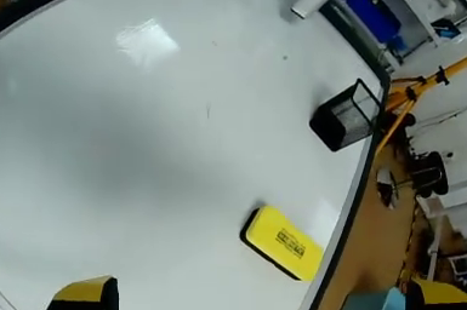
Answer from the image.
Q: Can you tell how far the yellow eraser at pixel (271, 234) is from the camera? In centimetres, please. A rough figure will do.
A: around 29 cm
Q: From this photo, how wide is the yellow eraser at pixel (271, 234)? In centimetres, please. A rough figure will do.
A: around 5 cm
